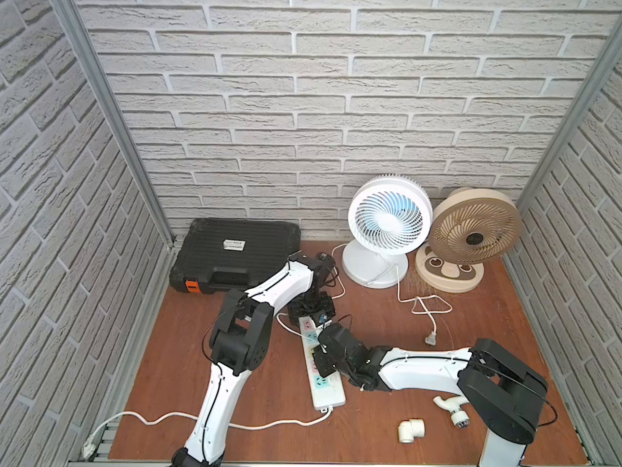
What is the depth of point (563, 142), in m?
0.944
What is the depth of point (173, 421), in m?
0.842
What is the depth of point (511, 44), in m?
0.795
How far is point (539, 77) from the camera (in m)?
0.850
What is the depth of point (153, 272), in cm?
118.0
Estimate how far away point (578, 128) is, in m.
0.912
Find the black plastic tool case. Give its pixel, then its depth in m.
(215, 256), 1.099 m
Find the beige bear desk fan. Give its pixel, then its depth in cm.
(472, 228), 91.8 cm
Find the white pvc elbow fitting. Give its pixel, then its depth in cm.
(408, 430), 80.9 cm
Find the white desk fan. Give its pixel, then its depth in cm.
(390, 216), 90.4 cm
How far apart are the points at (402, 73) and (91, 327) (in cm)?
97.2
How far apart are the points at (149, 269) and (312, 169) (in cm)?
62.4
